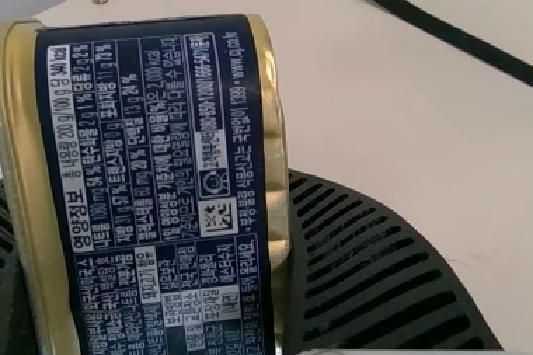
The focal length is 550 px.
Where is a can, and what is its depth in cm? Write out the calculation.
Position in the image: (139, 131)
Endpoints: (19, 251), (288, 202)
Apparent size = sqrt((288 - 19)^2 + (251 - 202)^2) = 273 px
Actual size: about 4.8 cm
Depth = focal length * actual size / apparent size = 550 * 4.8 / 273 = 9.7 cm
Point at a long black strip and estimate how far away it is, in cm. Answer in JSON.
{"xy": [397, 6], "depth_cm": 46.3}
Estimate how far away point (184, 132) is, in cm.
9.3
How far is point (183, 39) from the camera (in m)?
0.092
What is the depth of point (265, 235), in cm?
9.8
